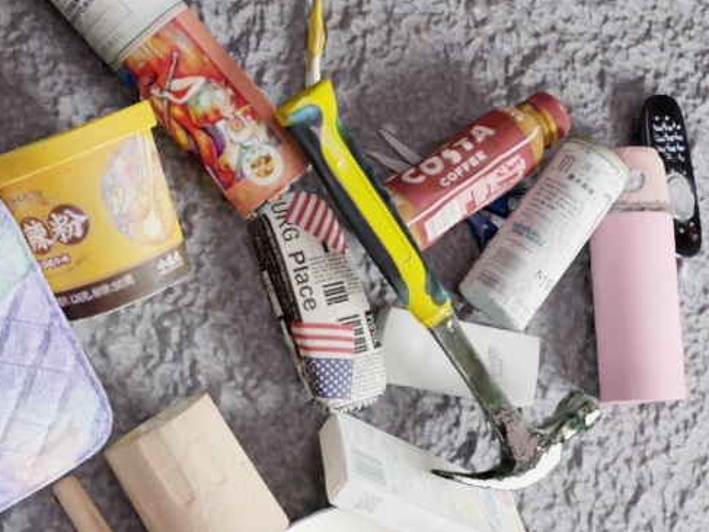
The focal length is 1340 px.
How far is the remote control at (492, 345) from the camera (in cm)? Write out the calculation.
Opposite edges: (381, 343), (539, 373)
Real span across the line of sight ~ 12.1 cm
Span in pixels = sqrt((539 - 381)**2 + (373 - 343)**2) = 161 px
Depth = focal length * real span / span in pixels = 1340 * 12.1 / 161 = 100.7 cm
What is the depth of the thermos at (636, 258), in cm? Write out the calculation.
Opposite edges: (625, 147), (644, 403)
Real span across the line of sight ~ 20.1 cm
Span in pixels = sqrt((644 - 625)**2 + (403 - 147)**2) = 257 px
Depth = focal length * real span / span in pixels = 1340 * 20.1 / 257 = 104.8 cm
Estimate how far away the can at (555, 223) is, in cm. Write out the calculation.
Opposite edges: (606, 147), (485, 315)
Real span across the line of sight ~ 15.5 cm
Span in pixels = sqrt((606 - 485)**2 + (315 - 147)**2) = 207 px
Depth = focal length * real span / span in pixels = 1340 * 15.5 / 207 = 100.3 cm
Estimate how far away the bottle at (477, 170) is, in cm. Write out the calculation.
Opposite edges: (402, 217), (565, 108)
Real span across the line of sight ~ 14.5 cm
Span in pixels = sqrt((565 - 402)**2 + (217 - 108)**2) = 196 px
Depth = focal length * real span / span in pixels = 1340 * 14.5 / 196 = 99.1 cm
